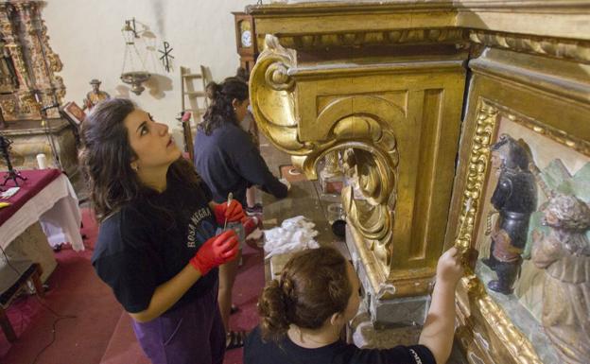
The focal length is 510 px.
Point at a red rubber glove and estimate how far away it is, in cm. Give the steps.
Pixel: (216, 251)
Endpoints: (195, 268), (236, 235)
Apparent span = sqrt((236 - 195)^2 + (268 - 235)^2) = 53 px
Physical span: about 18.3 cm
Depth = focal length * physical span / apparent span = 510 * 18.3 / 53 = 176.1 cm
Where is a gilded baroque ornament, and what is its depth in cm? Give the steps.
Pixel: (339, 137)
Endpoints: (260, 56), (390, 258)
Apparent span = sqrt((390 - 260)^2 + (258 - 56)^2) = 240 px
Physical span: about 70.3 cm
Depth = focal length * physical span / apparent span = 510 * 70.3 / 240 = 149.4 cm
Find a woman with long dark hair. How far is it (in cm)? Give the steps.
Pixel: (231, 168)
Endpoints: (229, 78), (236, 346)
Apparent span = sqrt((236 - 229)^2 + (346 - 78)^2) = 268 px
Physical span: about 153.8 cm
Depth = focal length * physical span / apparent span = 510 * 153.8 / 268 = 292.7 cm
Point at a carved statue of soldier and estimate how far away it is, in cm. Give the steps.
Pixel: (510, 212)
Endpoints: (506, 293), (513, 140)
Apparent span = sqrt((513 - 506)^2 + (293 - 140)^2) = 153 px
Physical span: about 36.7 cm
Depth = focal length * physical span / apparent span = 510 * 36.7 / 153 = 122.3 cm
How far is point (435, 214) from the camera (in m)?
1.546
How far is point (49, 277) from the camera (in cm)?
374.6
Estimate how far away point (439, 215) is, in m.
1.548
